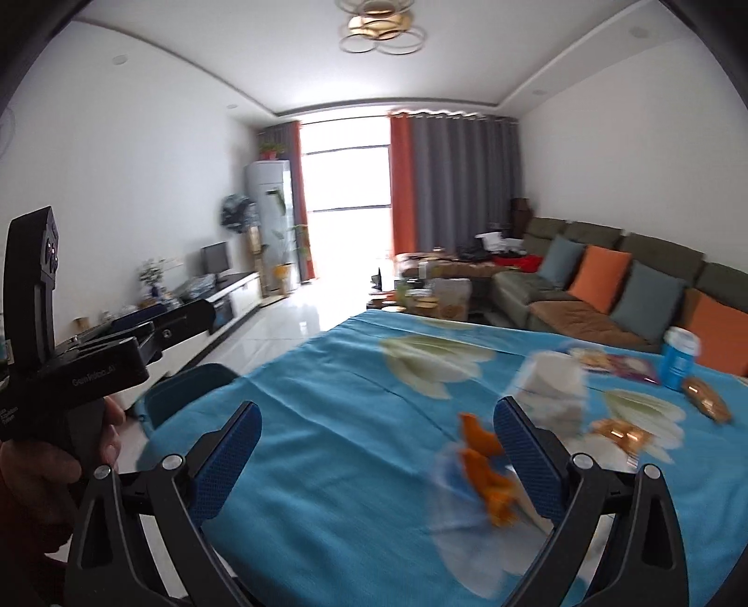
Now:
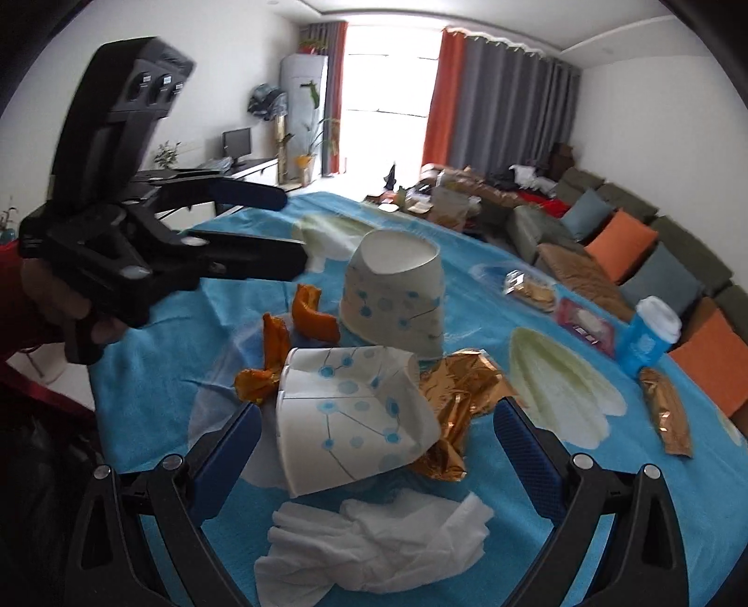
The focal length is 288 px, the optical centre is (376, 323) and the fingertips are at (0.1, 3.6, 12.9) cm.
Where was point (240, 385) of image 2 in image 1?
[496, 514]
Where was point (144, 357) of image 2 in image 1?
[334, 530]
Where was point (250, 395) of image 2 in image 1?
[504, 517]
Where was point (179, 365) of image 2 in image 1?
[389, 525]
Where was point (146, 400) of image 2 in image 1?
[376, 572]
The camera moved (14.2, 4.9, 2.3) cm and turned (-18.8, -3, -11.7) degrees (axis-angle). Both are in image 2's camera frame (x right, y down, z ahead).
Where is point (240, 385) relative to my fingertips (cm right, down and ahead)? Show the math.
Same point in image 1: (496, 514)
Lens distortion: too large to triangulate
Depth by eye ~ 15.0 cm
Right of the camera ~ -7.9 cm
Down from the camera ~ 3.6 cm
Offset = (right, down, depth) - fingertips = (-7.9, 3.6, 15.0) - (0.1, 3.6, 12.9) = (-8.0, 0.0, 2.1) cm
Between the fingers? no
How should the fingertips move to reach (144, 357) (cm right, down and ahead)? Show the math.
Same point in image 1: (334, 530)
Lens distortion: too large to triangulate
Depth by eye ~ 17.2 cm
Right of the camera ~ -18.5 cm
Down from the camera ~ 2.7 cm
Offset = (right, down, depth) - fingertips = (-18.5, 2.7, 17.2) - (0.1, 3.6, 12.9) = (-18.6, -0.9, 4.3) cm
Between the fingers? no
